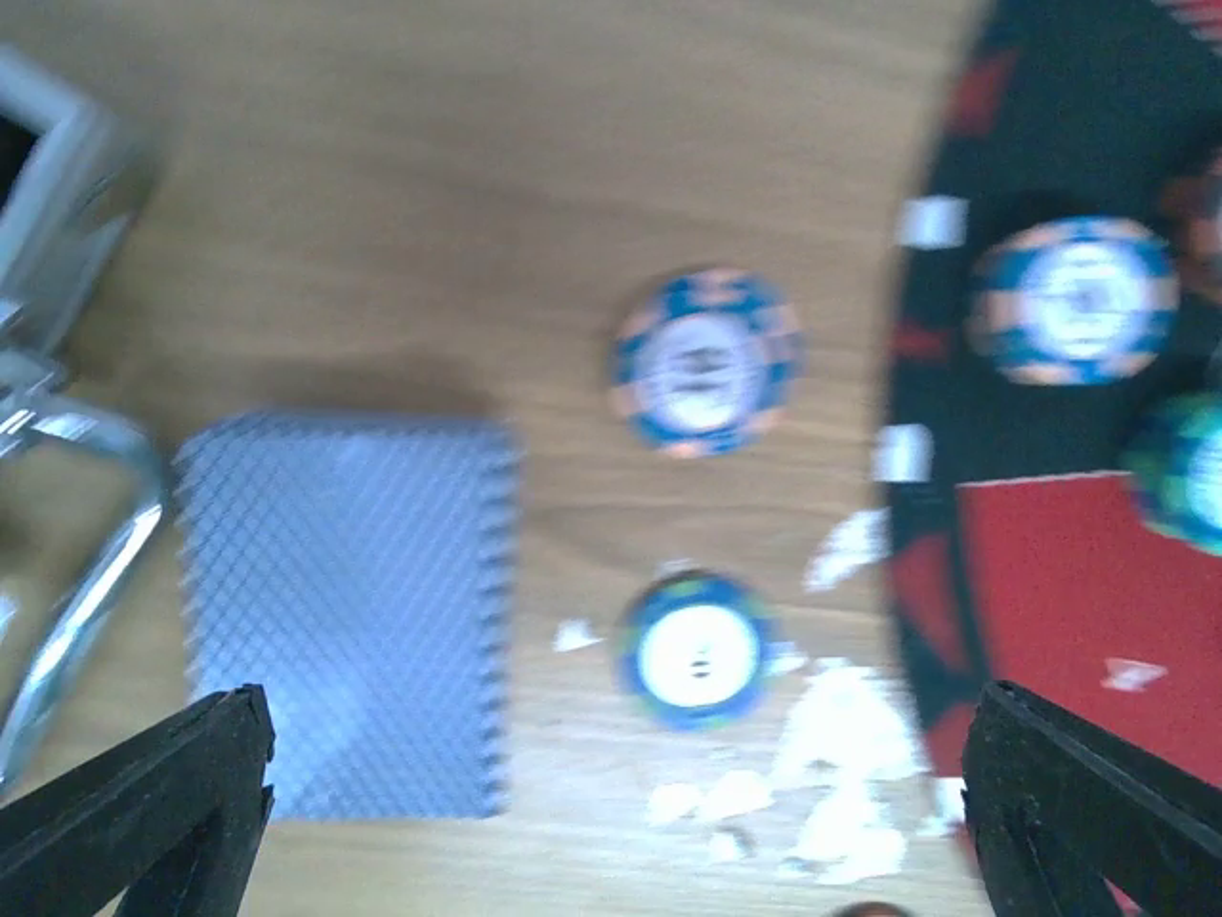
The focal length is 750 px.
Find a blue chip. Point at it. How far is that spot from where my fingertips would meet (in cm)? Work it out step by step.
Where the fingertips would meet: at (614, 735), depth ≈ 9.5 cm
Blue chip: at (707, 362), depth ≈ 17.8 cm
Forward = object depth - fingertip depth = 17.8 - 9.5 = 8.3 cm
Right of the fingertips ≈ 2.3 cm
Down from the fingertips ≈ -5.9 cm
Distance = √(forward² + right² + down²) = √(8.3² + 2.3² + (-5.9)²) = 10.4 cm
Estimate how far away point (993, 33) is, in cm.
18.4
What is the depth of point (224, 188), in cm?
16.9
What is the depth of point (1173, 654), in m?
0.204
